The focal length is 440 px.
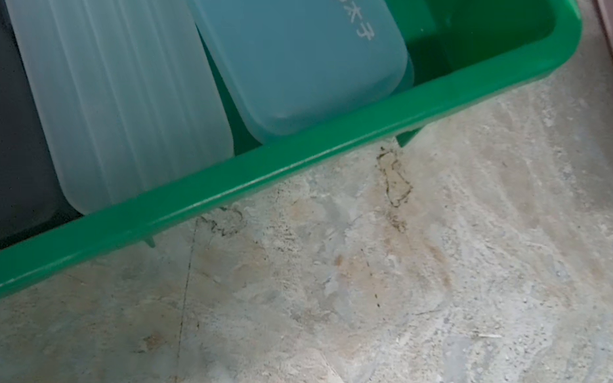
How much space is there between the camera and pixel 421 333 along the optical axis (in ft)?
0.70

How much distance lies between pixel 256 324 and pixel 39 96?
131mm

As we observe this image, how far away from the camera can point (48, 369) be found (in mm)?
179

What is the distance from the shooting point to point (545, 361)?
8.67 inches

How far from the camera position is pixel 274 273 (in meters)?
0.21

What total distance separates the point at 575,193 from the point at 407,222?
0.09 meters

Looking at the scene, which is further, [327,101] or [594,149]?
[594,149]

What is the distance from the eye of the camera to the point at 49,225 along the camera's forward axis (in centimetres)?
16.9

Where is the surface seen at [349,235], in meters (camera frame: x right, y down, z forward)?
(0.020, 0.021, 0.219)

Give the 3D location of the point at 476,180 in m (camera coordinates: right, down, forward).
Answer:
(0.087, -0.004, 0.237)

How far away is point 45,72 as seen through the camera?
0.19m

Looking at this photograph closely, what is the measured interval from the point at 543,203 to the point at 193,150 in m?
0.18

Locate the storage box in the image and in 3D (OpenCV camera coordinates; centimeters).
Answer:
(130,218), at (-5.8, 0.9, 14.1)

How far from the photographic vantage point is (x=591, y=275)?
0.23m

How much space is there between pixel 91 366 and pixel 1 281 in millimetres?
71

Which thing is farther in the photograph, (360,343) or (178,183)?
(360,343)

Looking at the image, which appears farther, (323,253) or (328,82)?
(323,253)

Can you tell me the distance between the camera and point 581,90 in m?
0.26
